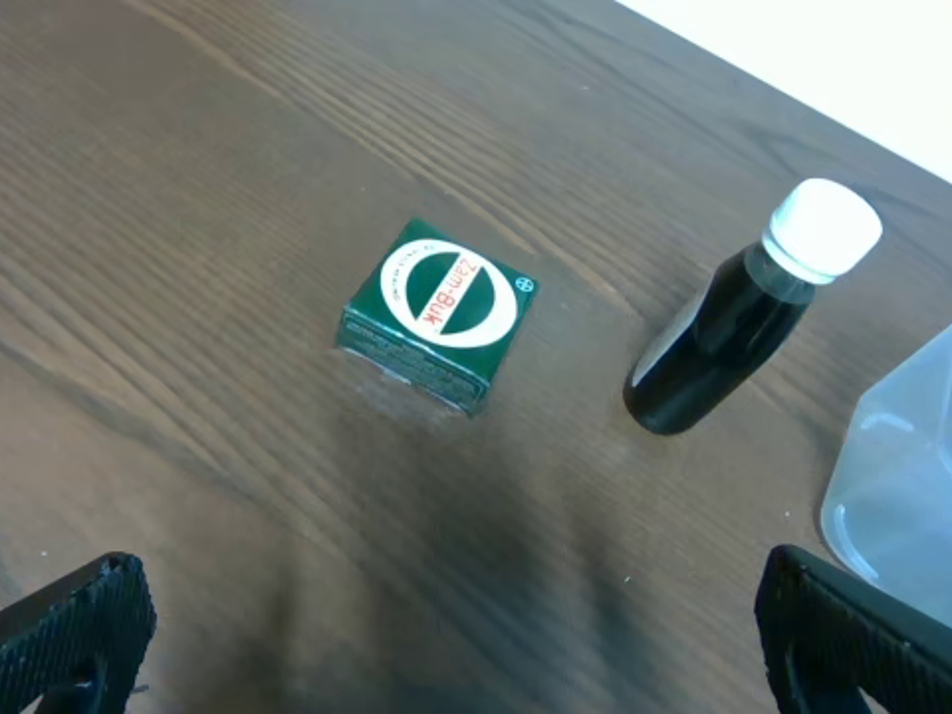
Q1. How long is the dark bottle, measured along its longest visible side? Reply in plain English.
A1. Maybe 116 millimeters.

Q2. Width of the small green box please. Reply in plain English.
A2. 60 millimeters wide.

Q3. The white cap width? Reply in plain English.
A3. About 28 millimeters.

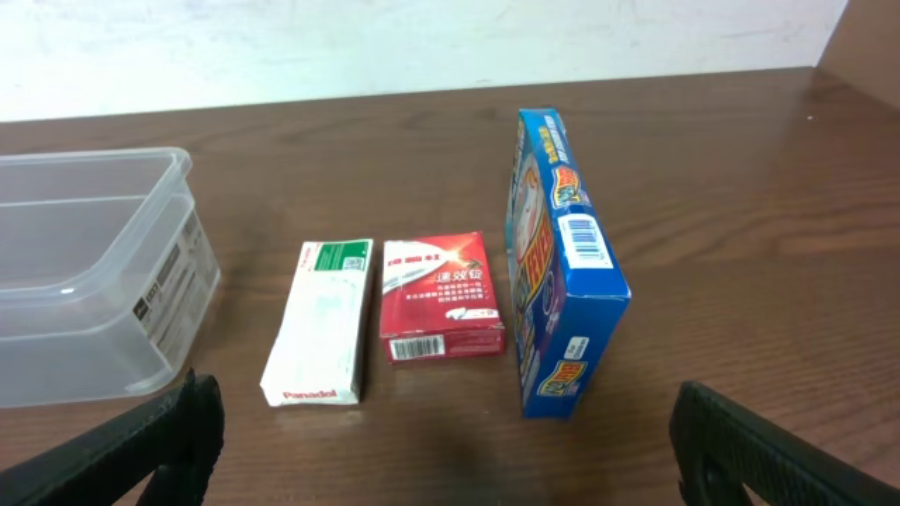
Q4. Width of the red box at (442,323) please. Reply in plain English.
A4. 66 millimeters wide.

